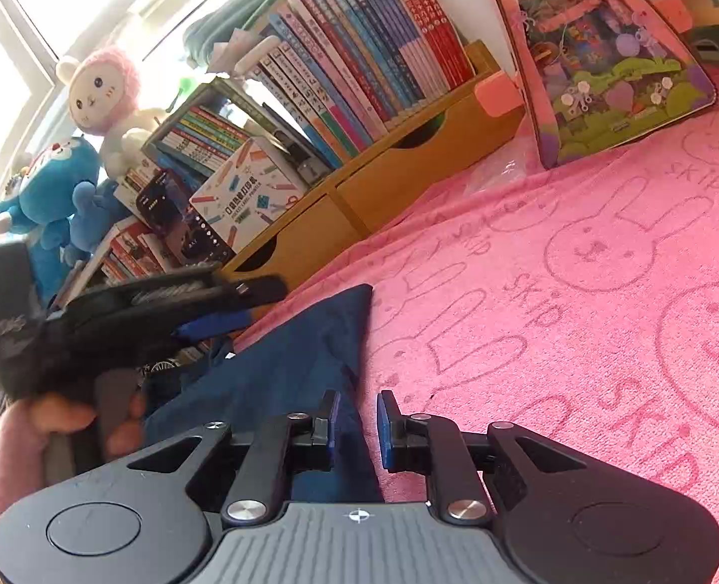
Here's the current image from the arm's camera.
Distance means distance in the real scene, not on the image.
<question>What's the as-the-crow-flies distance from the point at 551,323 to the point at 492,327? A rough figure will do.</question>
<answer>0.03 meters</answer>
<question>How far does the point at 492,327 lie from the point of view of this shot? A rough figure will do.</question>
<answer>0.19 meters</answer>
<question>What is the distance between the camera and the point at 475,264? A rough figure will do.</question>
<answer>0.24 meters</answer>
